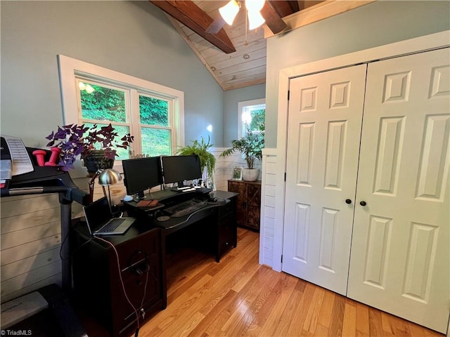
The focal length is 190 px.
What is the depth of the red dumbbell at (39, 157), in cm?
135.7
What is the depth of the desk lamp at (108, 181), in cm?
138.3
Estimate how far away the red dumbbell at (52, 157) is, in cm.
138.7
